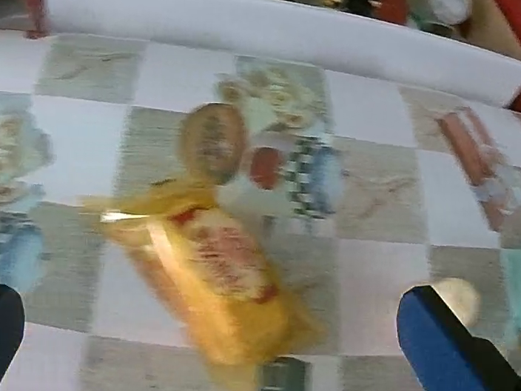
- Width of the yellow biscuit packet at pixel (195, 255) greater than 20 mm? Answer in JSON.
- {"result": true}
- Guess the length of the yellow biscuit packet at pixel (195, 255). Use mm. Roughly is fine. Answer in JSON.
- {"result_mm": 87}
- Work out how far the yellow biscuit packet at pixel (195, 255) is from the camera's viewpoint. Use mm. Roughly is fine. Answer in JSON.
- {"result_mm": 174}
